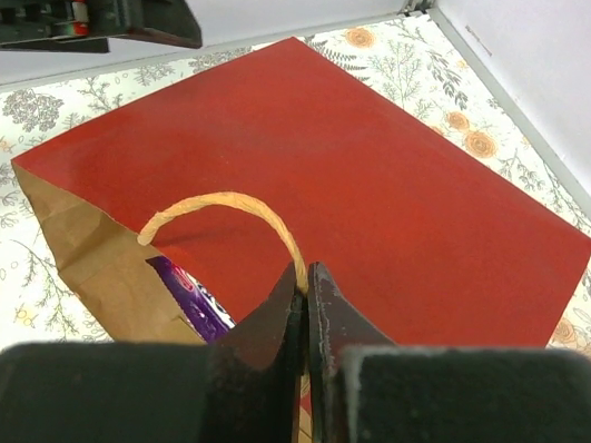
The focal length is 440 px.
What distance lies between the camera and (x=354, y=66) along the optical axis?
1.795 ft

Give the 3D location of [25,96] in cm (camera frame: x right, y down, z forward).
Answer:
(-29.4, -13.6, 47.6)

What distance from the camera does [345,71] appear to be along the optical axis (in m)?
0.533

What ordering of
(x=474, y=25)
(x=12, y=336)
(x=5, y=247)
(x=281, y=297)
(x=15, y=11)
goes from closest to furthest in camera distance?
(x=281, y=297) → (x=15, y=11) → (x=12, y=336) → (x=5, y=247) → (x=474, y=25)

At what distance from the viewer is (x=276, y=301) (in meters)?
0.106

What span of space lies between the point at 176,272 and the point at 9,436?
354mm

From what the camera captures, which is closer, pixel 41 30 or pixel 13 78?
pixel 41 30

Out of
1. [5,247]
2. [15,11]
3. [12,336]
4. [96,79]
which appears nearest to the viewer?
[15,11]

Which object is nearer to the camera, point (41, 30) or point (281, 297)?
point (281, 297)

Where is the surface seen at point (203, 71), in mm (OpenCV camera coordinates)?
(-107, -174, 507)

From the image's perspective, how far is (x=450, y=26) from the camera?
0.610 metres

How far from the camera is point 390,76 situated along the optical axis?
545 mm

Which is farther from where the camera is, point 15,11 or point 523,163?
point 523,163

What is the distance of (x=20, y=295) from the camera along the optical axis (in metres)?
0.374

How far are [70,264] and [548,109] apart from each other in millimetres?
542

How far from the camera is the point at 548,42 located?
492mm

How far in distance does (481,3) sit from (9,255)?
622 millimetres

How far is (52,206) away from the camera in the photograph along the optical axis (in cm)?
29.9

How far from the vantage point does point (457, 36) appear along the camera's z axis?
1.966 ft

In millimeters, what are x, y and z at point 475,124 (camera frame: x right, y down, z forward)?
(219, -118, 520)

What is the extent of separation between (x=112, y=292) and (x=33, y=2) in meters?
0.212

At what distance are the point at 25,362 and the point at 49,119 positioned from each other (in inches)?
19.92

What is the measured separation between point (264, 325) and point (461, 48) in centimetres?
60.8
